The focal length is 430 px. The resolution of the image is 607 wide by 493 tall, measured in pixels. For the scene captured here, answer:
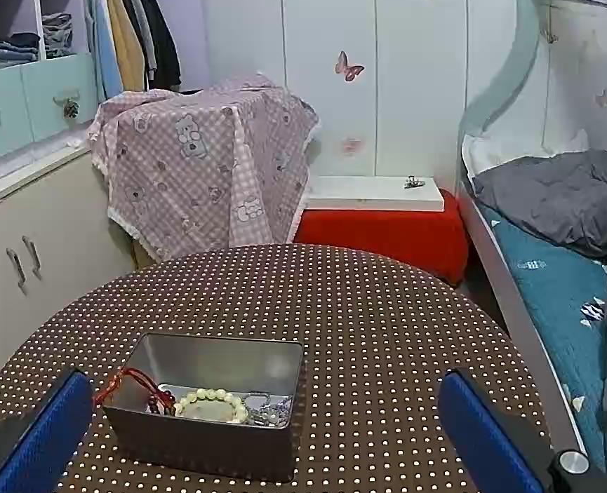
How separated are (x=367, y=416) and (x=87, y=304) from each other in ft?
1.254

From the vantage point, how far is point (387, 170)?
1.902 metres

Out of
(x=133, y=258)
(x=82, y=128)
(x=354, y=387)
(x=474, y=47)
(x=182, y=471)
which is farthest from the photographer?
(x=474, y=47)

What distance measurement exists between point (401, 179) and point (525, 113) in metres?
0.655

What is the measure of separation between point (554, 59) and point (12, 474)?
2.079 m

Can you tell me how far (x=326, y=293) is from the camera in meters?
0.524

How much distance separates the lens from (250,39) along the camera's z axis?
1702 millimetres

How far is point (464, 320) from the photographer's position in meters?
0.463

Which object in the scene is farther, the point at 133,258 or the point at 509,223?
the point at 133,258

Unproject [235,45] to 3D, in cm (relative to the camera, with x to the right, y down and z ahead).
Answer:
(-28.0, -87.1, 172.2)

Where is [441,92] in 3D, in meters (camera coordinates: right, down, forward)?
(0.602, -0.657, 1.713)

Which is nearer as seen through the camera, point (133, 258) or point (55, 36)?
point (55, 36)

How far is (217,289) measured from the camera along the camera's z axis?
0.543m

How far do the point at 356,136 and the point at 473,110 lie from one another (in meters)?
0.533

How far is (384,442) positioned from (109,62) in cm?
142.1

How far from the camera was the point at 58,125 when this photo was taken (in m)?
1.125

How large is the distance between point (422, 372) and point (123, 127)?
3.786 feet

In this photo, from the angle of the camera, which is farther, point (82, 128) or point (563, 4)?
point (563, 4)

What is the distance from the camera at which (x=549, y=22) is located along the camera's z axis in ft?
4.839

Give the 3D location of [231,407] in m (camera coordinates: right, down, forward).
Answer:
(-0.061, 0.141, 0.358)

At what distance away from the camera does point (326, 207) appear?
1.694 m

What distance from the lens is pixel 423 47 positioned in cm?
163.7

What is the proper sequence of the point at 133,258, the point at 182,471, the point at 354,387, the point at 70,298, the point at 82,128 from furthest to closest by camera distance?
the point at 133,258
the point at 82,128
the point at 70,298
the point at 354,387
the point at 182,471
